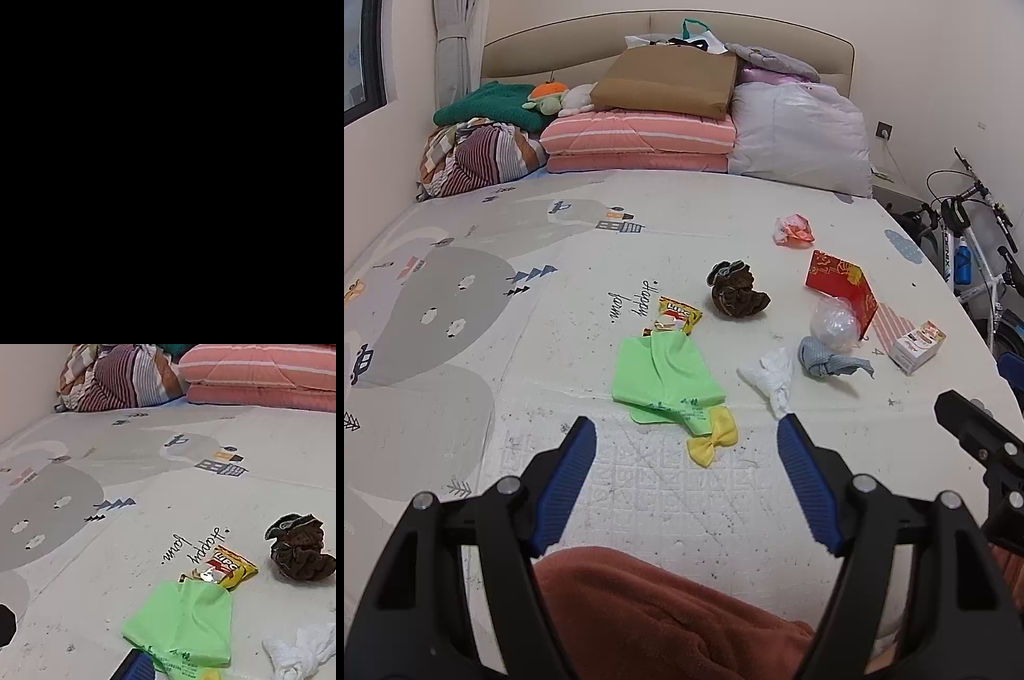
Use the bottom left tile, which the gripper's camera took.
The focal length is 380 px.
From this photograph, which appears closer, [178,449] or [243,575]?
[243,575]

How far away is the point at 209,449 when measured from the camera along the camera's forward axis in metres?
0.806

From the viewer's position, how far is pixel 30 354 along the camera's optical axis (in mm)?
1334

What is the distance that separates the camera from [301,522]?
1.476 ft

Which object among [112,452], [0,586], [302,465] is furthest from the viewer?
[112,452]

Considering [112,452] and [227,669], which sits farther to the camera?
[112,452]

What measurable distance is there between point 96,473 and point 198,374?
1.500ft

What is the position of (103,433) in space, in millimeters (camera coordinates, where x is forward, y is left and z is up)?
(1097, 199, 229)

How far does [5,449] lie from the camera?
1.234 metres

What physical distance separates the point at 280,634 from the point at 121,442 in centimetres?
70.8

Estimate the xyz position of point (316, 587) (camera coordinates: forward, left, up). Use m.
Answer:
(0.437, -0.182, -0.093)

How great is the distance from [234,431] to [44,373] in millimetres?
930

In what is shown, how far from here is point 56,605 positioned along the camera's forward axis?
0.496 meters

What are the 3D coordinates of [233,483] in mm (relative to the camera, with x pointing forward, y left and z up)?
(670, -115, 52)

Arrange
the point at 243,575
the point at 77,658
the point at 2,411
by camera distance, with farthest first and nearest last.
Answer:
the point at 2,411 > the point at 243,575 > the point at 77,658

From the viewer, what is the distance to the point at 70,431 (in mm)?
1203

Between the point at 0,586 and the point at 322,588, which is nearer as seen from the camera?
the point at 322,588

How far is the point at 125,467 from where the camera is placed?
0.819 m

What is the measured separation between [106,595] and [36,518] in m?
0.330

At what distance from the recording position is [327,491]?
0.605m

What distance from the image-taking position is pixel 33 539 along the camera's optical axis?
67.7cm

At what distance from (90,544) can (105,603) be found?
13.2 centimetres

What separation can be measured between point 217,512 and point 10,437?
106.1 centimetres
